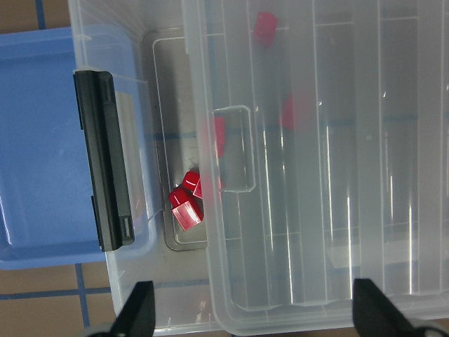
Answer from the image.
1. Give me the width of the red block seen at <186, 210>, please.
about 3.5 cm
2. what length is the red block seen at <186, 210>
about 5.9 cm
